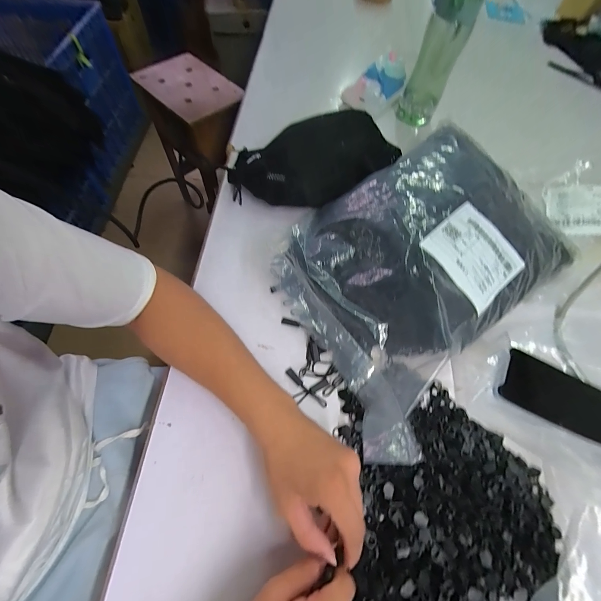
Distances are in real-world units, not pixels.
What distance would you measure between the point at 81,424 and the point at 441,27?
0.791 meters

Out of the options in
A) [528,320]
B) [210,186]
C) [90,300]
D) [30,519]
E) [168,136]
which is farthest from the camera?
[210,186]

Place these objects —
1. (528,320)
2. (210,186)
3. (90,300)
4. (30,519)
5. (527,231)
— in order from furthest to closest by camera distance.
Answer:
(210,186), (528,320), (527,231), (30,519), (90,300)

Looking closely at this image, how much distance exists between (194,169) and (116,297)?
43.82 inches

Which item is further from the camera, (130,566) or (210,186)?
(210,186)

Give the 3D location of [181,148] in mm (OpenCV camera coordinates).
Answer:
(-463, -590, 1127)

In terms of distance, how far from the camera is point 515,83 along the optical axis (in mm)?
639

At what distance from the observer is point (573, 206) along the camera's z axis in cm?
47.3

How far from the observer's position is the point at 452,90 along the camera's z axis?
570 mm

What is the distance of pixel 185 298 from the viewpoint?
0.325 metres

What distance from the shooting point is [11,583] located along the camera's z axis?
270mm

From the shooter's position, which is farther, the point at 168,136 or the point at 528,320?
the point at 168,136

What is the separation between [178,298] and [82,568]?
30.9cm

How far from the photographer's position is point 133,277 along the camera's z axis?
0.960ft

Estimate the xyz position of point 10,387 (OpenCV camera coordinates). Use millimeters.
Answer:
(-264, 79, 265)

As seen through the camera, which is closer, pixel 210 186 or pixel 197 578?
pixel 197 578

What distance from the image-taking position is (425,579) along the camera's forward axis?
0.260 m

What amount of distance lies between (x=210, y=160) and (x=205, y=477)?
1.104 meters

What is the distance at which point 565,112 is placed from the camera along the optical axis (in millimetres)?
627

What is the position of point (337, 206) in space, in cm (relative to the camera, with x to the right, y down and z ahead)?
(5.1, -13.0, 40.1)

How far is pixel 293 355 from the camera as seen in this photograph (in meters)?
0.363

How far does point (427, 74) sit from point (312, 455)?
67.7 centimetres

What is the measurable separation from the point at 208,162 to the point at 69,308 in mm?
1036
